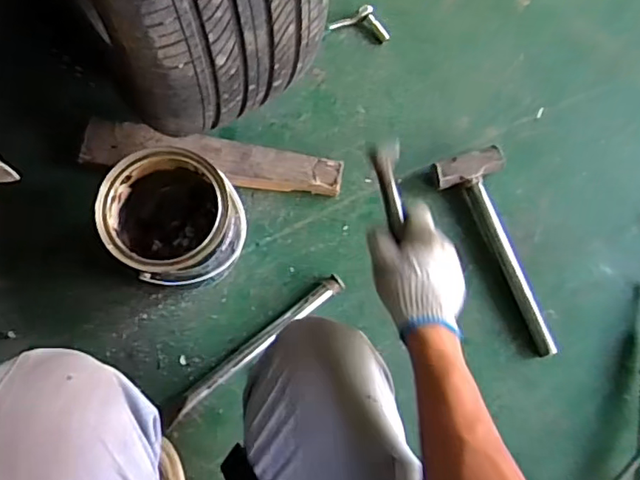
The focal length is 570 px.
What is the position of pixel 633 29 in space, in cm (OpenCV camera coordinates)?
(49.6, -33.2, 89.0)

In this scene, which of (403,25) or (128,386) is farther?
(403,25)

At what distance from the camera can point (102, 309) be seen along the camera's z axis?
0.825 metres

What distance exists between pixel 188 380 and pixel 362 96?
50.6cm

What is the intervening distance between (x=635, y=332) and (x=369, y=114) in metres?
0.511

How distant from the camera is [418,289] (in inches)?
20.63

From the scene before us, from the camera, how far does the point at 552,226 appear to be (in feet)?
2.705

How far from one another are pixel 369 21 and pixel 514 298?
49.1 cm

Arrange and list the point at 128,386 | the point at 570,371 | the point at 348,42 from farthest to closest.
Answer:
the point at 348,42 > the point at 570,371 > the point at 128,386

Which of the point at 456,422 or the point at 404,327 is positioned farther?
the point at 404,327

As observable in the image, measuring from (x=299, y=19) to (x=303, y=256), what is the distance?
392 mm

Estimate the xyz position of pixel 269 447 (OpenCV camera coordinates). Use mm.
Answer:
(-49, 199, 545)

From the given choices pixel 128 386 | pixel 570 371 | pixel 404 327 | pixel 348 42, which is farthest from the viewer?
pixel 348 42

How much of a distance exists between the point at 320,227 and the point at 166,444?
1.227 feet

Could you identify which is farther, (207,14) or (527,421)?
(527,421)

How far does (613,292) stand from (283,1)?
2.078 feet

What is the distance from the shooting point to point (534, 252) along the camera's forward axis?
2.781ft

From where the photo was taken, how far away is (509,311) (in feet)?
2.701

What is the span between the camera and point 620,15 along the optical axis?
896 millimetres

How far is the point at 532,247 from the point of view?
848 millimetres

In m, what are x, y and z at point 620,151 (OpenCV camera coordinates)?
(0.480, -0.141, 0.901)

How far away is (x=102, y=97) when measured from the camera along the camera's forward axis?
32.85 inches

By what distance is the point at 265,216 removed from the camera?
86.3 cm
